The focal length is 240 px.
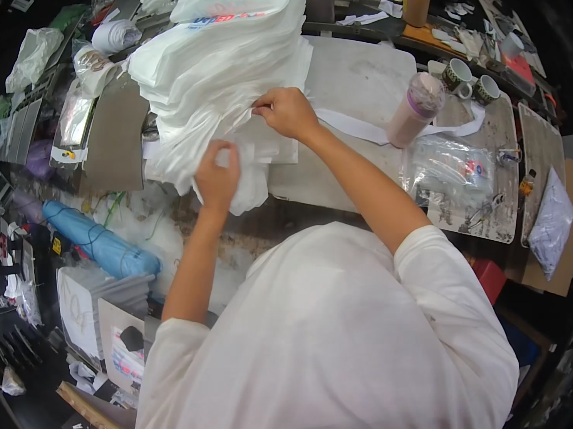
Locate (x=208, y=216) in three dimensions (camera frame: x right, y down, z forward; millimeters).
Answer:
(-135, 3, 401)

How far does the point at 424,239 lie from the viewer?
0.28 meters

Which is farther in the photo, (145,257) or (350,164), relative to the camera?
(145,257)

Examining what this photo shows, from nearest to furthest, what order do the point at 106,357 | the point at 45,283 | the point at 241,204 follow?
the point at 241,204
the point at 106,357
the point at 45,283

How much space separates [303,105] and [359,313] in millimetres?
321

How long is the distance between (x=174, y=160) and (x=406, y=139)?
52.1 cm

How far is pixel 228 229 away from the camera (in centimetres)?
147.1

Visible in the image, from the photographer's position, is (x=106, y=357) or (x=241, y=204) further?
(x=106, y=357)

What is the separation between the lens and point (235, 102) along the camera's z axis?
38.7 centimetres

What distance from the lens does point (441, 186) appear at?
0.55 metres

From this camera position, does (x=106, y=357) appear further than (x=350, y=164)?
Yes

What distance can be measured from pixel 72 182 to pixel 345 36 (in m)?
2.68

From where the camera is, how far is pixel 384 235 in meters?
0.35

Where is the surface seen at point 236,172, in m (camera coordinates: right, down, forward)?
(-0.086, -0.072, 0.398)

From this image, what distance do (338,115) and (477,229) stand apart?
1.792ft

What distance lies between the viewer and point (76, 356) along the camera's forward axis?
2.815ft

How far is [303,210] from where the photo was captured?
4.934 ft

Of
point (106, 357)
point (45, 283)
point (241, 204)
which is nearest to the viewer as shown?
point (241, 204)

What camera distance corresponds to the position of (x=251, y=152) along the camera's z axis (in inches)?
19.62

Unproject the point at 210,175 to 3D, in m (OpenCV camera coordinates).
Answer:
(-0.128, -0.066, 0.385)

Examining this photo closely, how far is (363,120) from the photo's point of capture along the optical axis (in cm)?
60.6

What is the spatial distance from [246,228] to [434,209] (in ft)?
3.66

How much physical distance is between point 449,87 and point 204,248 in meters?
0.82
